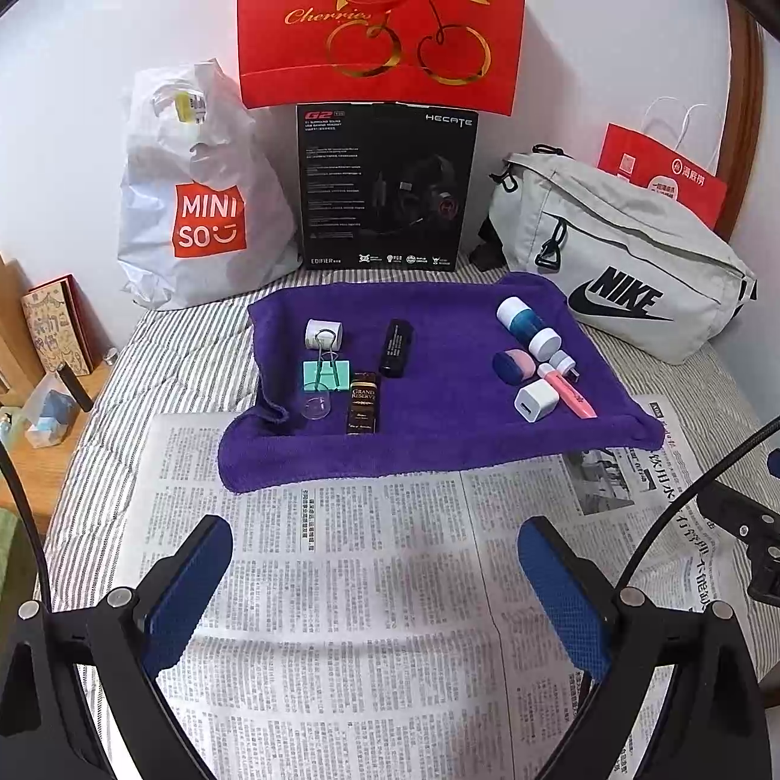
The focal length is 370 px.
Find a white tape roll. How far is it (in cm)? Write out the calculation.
Pixel: (315, 336)
Edges: (305, 333), (342, 337)
Apparent span = √((342 − 305)² + (337 − 333)²) = 37 px
Physical span ≈ 3.6 cm
Depth = focal length × physical span ÷ apparent span = 370 × 3.6 ÷ 37 = 36.0 cm
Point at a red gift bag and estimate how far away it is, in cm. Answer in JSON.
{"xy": [632, 155], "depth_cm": 32.2}
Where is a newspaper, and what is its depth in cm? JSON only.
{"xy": [375, 632], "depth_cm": 20.2}
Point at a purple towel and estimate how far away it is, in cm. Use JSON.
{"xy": [449, 415], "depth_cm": 31.2}
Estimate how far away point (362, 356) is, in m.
0.357
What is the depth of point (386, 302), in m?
0.391
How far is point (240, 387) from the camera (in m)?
0.336
